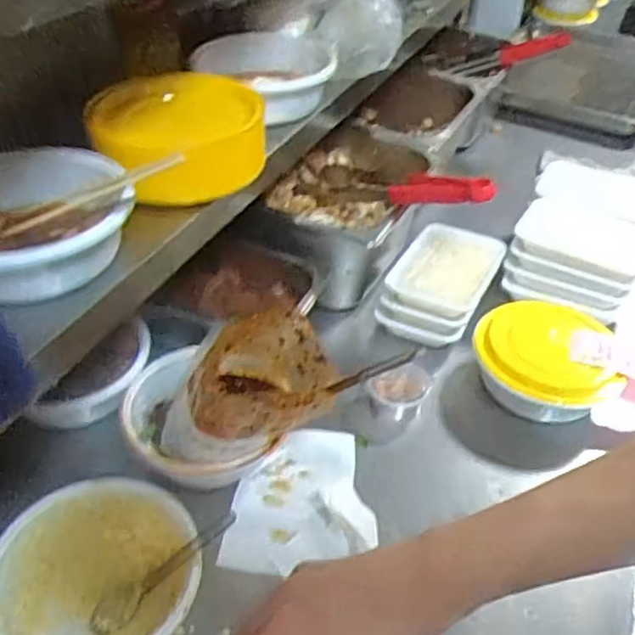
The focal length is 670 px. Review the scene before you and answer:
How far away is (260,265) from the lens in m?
0.827

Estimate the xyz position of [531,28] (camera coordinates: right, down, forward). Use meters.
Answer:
(0.542, -0.734, 1.697)

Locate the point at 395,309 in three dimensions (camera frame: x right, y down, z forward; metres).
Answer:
(0.097, -0.010, 0.831)

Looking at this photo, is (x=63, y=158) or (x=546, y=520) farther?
(x=63, y=158)

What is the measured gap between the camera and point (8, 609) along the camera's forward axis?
55.8 centimetres

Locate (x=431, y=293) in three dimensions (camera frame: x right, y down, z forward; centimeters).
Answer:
(13.8, -2.9, 80.7)

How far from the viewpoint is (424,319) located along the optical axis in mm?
814

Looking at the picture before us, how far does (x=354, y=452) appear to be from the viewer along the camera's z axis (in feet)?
2.319

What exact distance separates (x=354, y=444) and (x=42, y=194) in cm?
39.2

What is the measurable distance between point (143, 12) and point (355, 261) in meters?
0.392

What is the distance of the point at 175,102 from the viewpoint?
69.6 centimetres

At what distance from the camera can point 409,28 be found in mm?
1174

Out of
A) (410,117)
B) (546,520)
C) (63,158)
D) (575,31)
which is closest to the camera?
(546,520)

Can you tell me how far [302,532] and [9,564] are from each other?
258 millimetres

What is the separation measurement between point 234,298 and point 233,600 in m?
0.398

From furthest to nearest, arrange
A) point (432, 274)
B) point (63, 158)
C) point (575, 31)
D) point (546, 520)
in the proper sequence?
point (575, 31), point (432, 274), point (63, 158), point (546, 520)

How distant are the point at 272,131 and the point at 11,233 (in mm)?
340

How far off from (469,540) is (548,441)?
0.433 meters

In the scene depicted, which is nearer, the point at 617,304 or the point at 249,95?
the point at 249,95

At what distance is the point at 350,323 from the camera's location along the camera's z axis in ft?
2.926

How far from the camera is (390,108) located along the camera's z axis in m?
1.148

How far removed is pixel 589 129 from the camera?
128.6 cm

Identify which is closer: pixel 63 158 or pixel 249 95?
pixel 63 158
